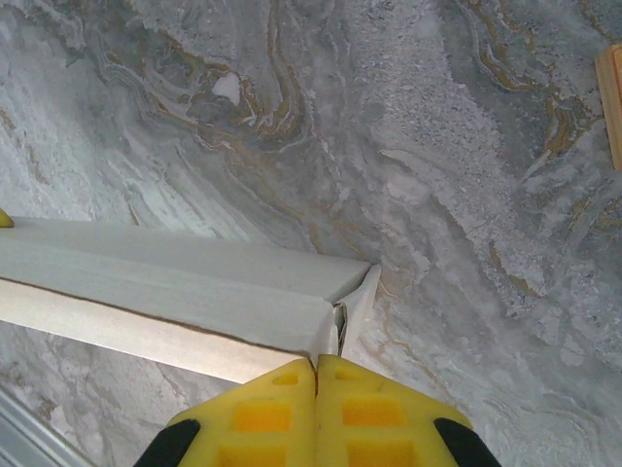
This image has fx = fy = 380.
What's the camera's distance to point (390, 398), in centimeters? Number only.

7.1

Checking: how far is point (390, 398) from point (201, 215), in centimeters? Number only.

21.0

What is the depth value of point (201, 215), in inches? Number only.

10.1

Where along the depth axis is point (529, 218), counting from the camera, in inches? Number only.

8.1

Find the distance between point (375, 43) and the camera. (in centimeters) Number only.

22.4

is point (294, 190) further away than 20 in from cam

no

